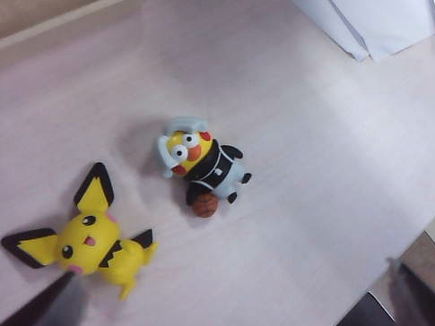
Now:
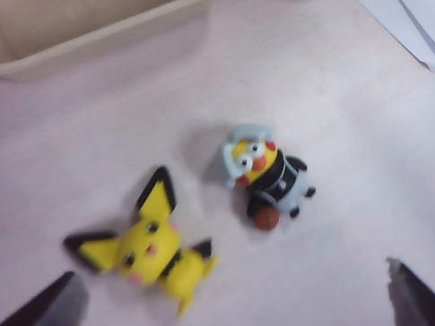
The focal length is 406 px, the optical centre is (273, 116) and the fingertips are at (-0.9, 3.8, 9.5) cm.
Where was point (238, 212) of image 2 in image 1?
[177, 202]
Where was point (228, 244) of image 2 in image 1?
[169, 233]
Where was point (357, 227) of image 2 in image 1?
[293, 207]
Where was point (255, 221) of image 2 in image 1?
[194, 209]
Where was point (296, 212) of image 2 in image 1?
[234, 198]
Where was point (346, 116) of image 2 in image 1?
[280, 106]
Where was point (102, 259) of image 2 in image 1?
[41, 255]
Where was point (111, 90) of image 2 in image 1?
[43, 91]
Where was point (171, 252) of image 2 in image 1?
[110, 242]
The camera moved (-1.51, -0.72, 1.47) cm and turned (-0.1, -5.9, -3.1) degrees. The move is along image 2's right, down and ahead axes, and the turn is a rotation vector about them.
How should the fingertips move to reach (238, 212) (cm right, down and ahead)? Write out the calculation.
Match in image 1: (177, 202)
Lens distortion: small
Corrected for the turn = (177, 202) rotated by (0.1, 5.9, 3.1) degrees = (216, 196)
Disparity in x = 216 − 238 = -22 px
Pixels from centre = 216 − 273 = -57 px
Depth = (focal length × move right − pixels from centre × move ahead) / disparity = (406 × (-1.51) − (-57) × 1.47) / (-22) = (-613.06 − (-83.79)) / (-22) = -529.27 / (-22) = 24.1 cm
Right of the camera = (x − centre x) × depth / focal length = (238 − 273) × 24.1 / 406 = -2.1 cm
Down from the camera = (y − centre y) × depth / focal length = (212 − 116) × 24.1 / 406 = 5.7 cm
Offset = (right, down, depth) − fingertips = (-2.1, 5.7, 24.1) − (-0.9, 3.8, 9.5) = (-1.2, 1.9, 14.6) cm
Would closing now pinch that exact spot? no
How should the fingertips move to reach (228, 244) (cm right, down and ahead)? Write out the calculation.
Match in image 1: (169, 233)
Lens distortion: small
Corrected for the turn = (169, 233) rotated by (0.1, 5.9, 3.1) degrees = (207, 225)
Disparity in x = 207 − 228 = -21 px
Pixels from centre = 207 − 273 = -66 px
Depth = (focal length × move right − pixels from centre × move ahead) / disparity = (406 × (-1.51) − (-66) × 1.47) / (-21) = (-613.06 − (-97.02)) / (-21) = -516.04 / (-21) = 24.6 cm
Right of the camera = (x − centre x) × depth / focal length = (228 − 273) × 24.6 / 406 = -2.7 cm
Down from the camera = (y − centre y) × depth / focal length = (244 − 116) × 24.6 / 406 = 7.8 cm
Offset = (right, down, depth) − fingertips = (-2.7, 7.8, 24.6) − (-0.9, 3.8, 9.5) = (-1.8, 4.0, 15.1) cm
Would closing now pinch that exact spot? no
